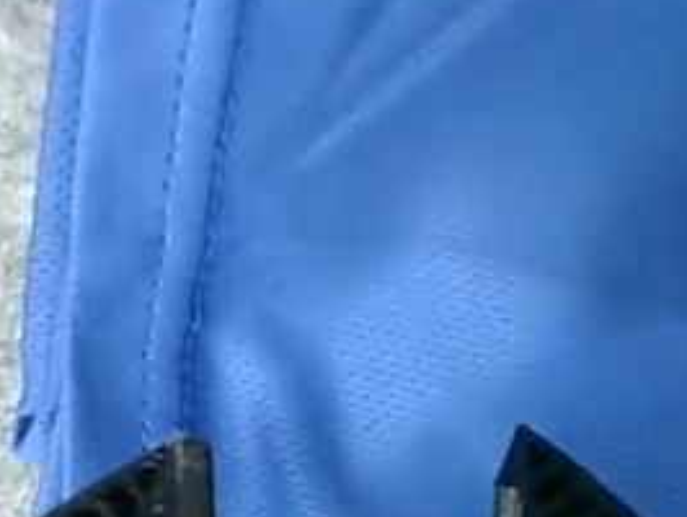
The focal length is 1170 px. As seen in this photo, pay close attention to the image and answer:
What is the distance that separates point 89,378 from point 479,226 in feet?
0.176

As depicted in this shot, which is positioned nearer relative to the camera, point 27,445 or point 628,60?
point 628,60

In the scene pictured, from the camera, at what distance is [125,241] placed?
0.144m

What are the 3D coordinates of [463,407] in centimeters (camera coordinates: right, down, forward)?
(1.6, 2.0, 15.8)

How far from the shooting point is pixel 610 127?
0.142 m

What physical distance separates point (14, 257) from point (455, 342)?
5.8 cm

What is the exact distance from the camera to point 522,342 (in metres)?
0.154

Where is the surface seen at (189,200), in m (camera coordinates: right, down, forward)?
(-0.019, -0.007, 0.142)

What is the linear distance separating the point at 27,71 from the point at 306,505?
7.0 centimetres

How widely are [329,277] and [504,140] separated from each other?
0.090ft

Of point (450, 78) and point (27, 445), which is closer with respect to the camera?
point (450, 78)

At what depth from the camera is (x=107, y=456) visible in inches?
6.15

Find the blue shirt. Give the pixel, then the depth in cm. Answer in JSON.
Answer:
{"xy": [623, 140], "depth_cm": 14.3}

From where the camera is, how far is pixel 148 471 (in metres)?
0.123

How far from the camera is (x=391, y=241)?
0.147 m

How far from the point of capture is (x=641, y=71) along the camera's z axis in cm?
13.9

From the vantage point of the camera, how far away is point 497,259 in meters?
0.149
